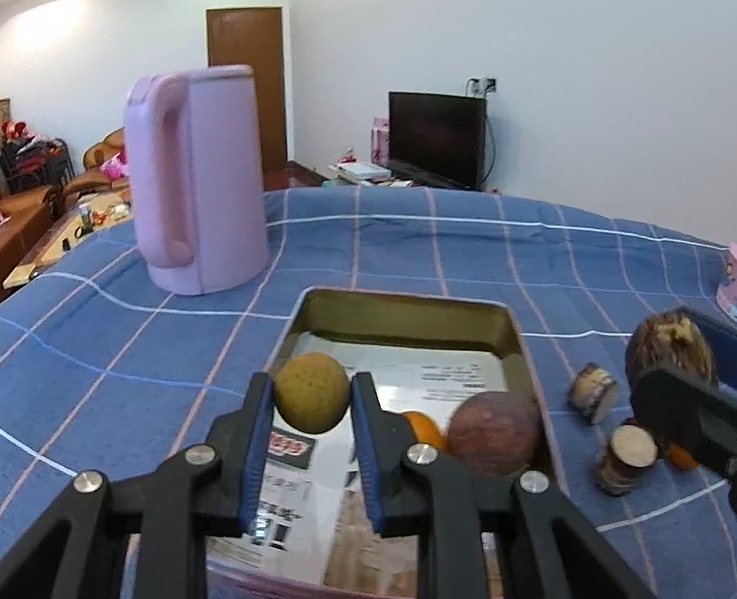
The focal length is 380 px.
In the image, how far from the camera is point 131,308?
30.0cm

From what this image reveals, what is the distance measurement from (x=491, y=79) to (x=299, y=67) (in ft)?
9.281

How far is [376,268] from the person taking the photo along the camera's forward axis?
0.394 meters

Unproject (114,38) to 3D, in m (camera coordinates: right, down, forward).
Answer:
(-2.540, -2.778, 2.502)

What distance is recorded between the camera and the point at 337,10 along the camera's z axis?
8.071ft

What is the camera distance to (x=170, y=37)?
111.58 inches

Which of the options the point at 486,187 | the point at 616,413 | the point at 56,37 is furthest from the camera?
the point at 56,37

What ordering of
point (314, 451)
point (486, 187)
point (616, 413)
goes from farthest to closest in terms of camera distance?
point (486, 187) > point (616, 413) > point (314, 451)

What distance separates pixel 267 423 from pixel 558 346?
27.4cm

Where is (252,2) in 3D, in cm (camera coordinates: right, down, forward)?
(-116.2, -336.8, 306.8)

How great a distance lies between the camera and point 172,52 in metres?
2.930

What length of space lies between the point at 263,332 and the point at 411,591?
8.64 inches

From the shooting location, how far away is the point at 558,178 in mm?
1362

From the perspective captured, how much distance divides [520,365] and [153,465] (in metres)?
0.225

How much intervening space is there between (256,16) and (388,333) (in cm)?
450.3

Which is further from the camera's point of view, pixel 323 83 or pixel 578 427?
pixel 323 83

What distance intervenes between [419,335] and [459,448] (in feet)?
0.383

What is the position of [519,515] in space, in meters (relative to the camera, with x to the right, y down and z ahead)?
(0.033, 0.044, 0.064)

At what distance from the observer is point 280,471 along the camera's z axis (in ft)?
0.584

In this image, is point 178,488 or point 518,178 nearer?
point 178,488

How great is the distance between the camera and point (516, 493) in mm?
69

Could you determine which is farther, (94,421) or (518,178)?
(518,178)

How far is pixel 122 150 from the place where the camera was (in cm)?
267.9
